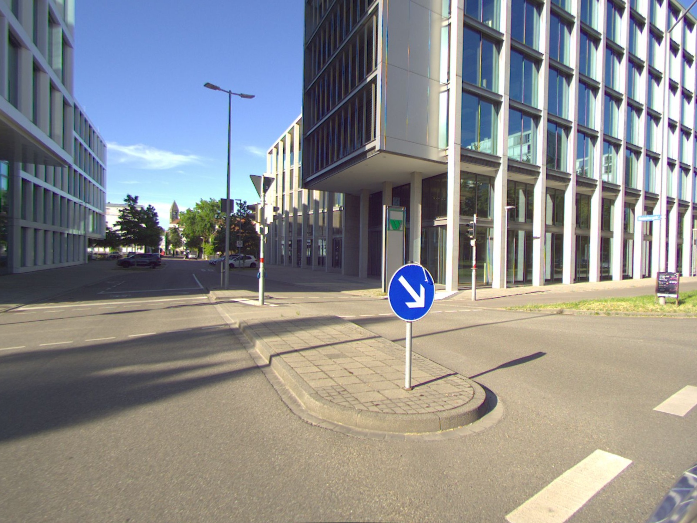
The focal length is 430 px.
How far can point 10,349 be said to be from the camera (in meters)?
7.16

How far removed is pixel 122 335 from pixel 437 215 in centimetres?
2229

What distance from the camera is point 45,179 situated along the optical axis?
125ft

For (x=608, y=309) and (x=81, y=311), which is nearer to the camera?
(x=81, y=311)

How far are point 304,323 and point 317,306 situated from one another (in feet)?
14.3

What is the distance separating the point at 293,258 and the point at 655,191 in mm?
37972

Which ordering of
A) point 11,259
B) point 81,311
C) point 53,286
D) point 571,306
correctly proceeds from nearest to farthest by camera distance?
point 81,311 < point 571,306 < point 53,286 < point 11,259

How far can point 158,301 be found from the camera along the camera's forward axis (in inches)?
570

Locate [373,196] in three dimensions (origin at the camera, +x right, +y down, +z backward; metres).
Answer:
(2.18, -5.30, -36.53)

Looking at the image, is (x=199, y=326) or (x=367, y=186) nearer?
(x=199, y=326)

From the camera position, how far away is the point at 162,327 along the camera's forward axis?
9165 mm

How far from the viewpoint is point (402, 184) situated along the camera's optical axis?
105 ft

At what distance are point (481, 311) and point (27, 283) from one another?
71.8ft

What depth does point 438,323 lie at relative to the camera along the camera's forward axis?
10176 mm

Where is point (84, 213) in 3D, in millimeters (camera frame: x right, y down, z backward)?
(-31179, -5501, -51147)

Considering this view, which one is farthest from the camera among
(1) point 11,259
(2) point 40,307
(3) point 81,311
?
(1) point 11,259

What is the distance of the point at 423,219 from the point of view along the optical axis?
28935mm

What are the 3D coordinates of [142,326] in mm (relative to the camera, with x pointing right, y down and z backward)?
(-4447, 1341, -9353)

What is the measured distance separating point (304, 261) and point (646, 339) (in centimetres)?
4320

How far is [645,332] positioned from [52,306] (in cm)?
1608

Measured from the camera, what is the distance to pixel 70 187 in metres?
45.8

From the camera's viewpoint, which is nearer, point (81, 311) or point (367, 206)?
point (81, 311)

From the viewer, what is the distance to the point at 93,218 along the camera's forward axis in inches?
2299
